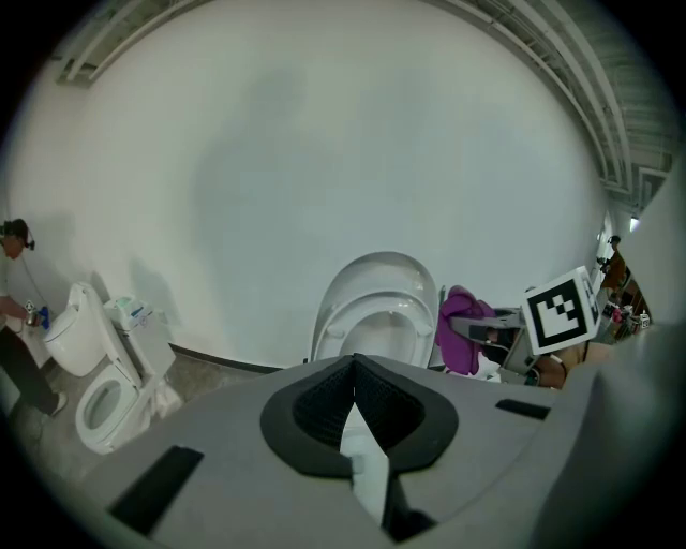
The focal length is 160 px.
Checking: how far is the point near (459, 355) from my camera right now? Report lengths in centimeters. Number only.
20.7
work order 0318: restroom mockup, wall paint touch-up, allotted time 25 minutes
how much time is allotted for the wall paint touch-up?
the wall paint touch-up is allotted 25 minutes.
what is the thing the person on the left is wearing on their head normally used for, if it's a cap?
shading or covering the head
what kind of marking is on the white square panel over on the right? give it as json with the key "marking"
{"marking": "black and white fiducial marker"}
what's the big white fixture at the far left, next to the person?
a toilet
